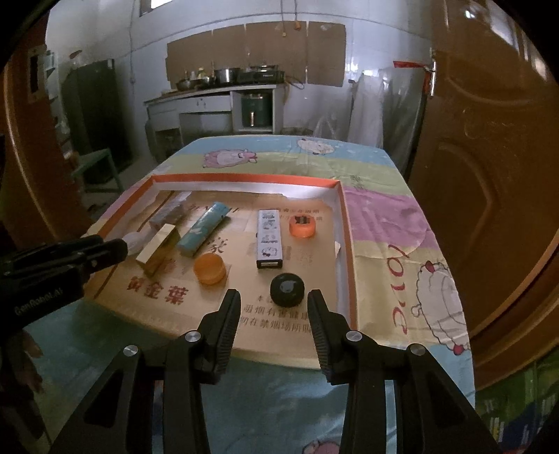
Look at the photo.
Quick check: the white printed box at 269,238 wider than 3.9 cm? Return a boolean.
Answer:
False
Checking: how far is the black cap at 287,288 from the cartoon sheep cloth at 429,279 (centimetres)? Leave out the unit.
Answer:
16.5
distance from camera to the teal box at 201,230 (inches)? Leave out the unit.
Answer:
9.2
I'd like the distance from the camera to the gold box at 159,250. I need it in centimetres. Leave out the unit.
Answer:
20.9
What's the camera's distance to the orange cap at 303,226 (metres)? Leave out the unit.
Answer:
0.233
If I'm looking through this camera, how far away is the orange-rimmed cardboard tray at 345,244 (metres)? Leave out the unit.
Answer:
0.206
